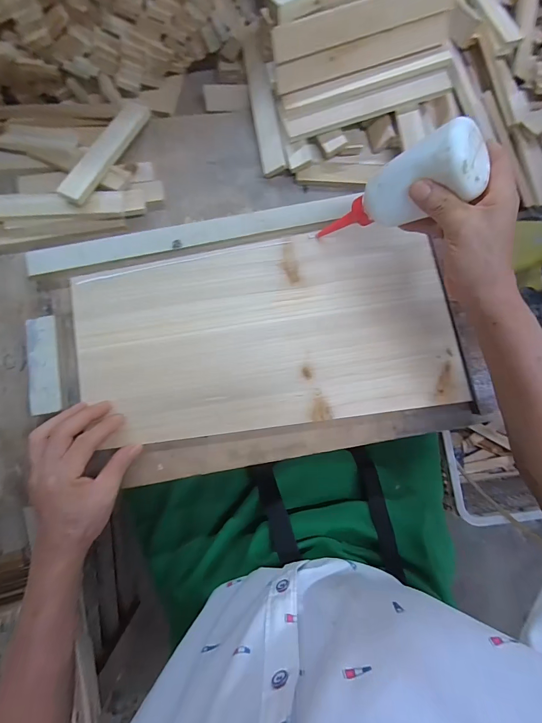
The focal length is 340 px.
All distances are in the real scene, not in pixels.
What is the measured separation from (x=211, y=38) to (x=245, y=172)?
168 mm

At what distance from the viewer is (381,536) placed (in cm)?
41.1

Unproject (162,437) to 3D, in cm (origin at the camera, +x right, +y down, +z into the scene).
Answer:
(-11.8, 8.2, 36.8)

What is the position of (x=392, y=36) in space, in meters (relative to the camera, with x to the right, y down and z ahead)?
(0.139, -0.372, 0.389)

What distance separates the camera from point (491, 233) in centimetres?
27.6

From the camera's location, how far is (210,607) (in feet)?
1.09

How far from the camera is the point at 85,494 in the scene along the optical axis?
1.039 feet

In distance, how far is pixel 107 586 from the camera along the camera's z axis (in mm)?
814

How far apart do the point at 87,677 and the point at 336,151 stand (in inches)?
32.74

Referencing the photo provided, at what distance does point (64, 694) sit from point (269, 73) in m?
0.66

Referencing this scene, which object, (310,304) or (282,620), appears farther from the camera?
(310,304)

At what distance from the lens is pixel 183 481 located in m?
0.44

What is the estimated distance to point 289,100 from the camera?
41.0 centimetres

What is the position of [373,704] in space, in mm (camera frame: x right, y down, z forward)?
(57, 190, 188)

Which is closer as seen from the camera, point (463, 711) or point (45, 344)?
point (463, 711)

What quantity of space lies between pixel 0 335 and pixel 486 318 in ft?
1.64

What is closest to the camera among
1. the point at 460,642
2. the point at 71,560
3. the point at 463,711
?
the point at 463,711

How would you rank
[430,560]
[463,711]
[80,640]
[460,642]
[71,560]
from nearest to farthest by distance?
[463,711], [460,642], [71,560], [430,560], [80,640]

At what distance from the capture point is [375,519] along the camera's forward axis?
42.4cm

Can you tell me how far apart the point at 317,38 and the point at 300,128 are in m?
0.09

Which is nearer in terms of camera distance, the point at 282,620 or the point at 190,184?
the point at 282,620

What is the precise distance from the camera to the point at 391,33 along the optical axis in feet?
1.26

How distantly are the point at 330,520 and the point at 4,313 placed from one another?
0.46m
